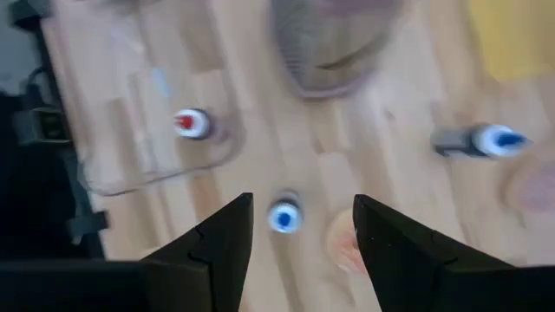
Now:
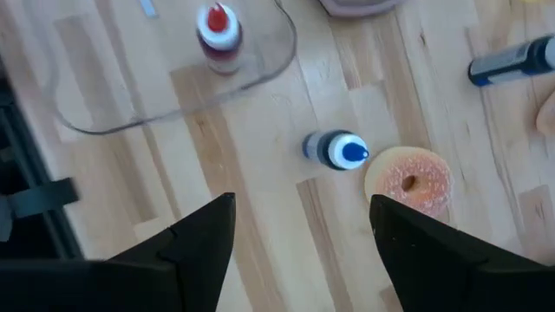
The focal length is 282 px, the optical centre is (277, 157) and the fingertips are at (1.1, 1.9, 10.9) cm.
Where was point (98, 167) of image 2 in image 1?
[123, 208]
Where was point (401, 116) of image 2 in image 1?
[366, 180]
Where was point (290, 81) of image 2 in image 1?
[268, 147]
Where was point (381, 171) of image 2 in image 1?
[336, 230]
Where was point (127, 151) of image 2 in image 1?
[144, 200]
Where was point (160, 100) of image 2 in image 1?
[168, 160]
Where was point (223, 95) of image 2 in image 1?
[213, 159]
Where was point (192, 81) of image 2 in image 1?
[191, 146]
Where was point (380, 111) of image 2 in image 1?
[345, 175]
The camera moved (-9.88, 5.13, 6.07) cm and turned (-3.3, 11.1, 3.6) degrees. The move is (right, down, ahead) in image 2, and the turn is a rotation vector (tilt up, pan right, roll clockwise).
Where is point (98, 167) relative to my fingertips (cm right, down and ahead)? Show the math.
Same point in image 1: (123, 208)
Lens distortion: small
With the camera's turn undone = (123, 208) rotated by (3.3, -11.1, -3.6) degrees = (49, 210)
Shift in x = 49 - 98 = -49 px
Pixels from centre = 49 - 277 = -228 px
Depth = (focal length * move right - pixels from centre * move ahead) / shift = (282 * (-9.88) - (-228) * 6.07) / (-49) = (-2786.16 - (-1383.96)) / (-49) = -1402.2 / (-49) = 28.6 cm
Right of the camera: about -18.4 cm
Down from the camera: about 1.1 cm
Offset = (right, down, depth) - fingertips = (-18.4, 1.1, 28.6) - (1.1, 1.9, 10.9) = (-19.5, -0.8, 17.7) cm
Would closing now pinch that exact spot? no
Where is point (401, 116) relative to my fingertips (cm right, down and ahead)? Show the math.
Same point in image 1: (366, 180)
Lens distortion: small
With the camera's turn undone = (366, 180) rotated by (3.3, -11.1, -3.6) degrees = (309, 159)
Shift in x = 309 - 401 = -92 px
Pixels from centre = 309 - 277 = 32 px
Depth = (focal length * move right - pixels from centre * move ahead) / shift = (282 * (-9.88) - 32 * 6.07) / (-92) = (-2786.16 - 194.24) / (-92) = -2980.4 / (-92) = 32.4 cm
Right of the camera: about 14.4 cm
Down from the camera: about -4.7 cm
Offset = (right, down, depth) - fingertips = (14.4, -4.7, 32.4) - (1.1, 1.9, 10.9) = (13.3, -6.6, 21.5) cm
Would closing now pinch that exact spot? no
